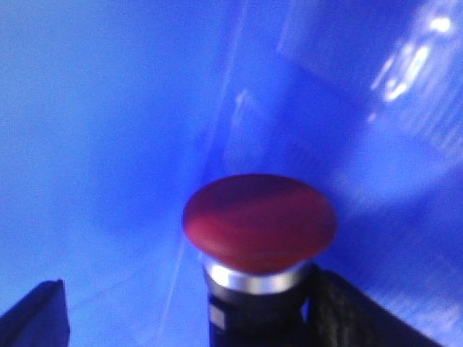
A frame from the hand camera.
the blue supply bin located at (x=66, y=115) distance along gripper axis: 0.8 centimetres
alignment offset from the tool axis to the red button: right: 1.7 centimetres; up: 2.6 centimetres
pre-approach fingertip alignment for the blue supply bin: left: 3.0 centimetres; up: 5.0 centimetres
